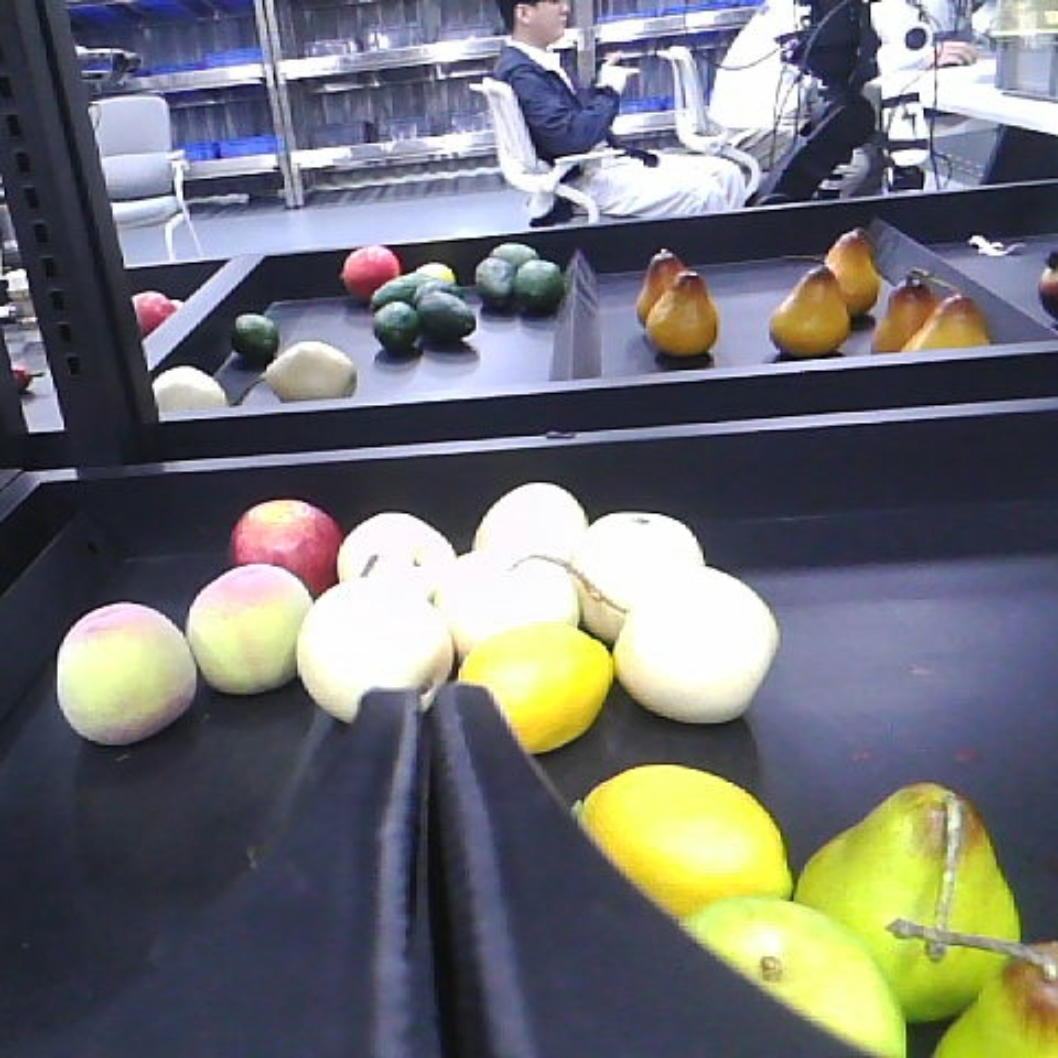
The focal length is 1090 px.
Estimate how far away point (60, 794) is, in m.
0.585
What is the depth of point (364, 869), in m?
0.080
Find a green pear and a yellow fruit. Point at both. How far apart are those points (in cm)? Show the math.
Green pear: pixel (915, 860), depth ~ 37.8 cm
Yellow fruit: pixel (547, 673), depth ~ 55.0 cm
Gap across the image ~ 11.2 cm
Depth gap = 55.0 - 37.8 = 17.2 cm
Total distance = sqrt(gap across the image**2 + depth gap**2) = sqrt(11.2**2 + 17.2**2) = 20.5 cm
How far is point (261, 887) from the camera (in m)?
0.078
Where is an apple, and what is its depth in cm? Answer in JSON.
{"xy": [287, 534], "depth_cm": 71.0}
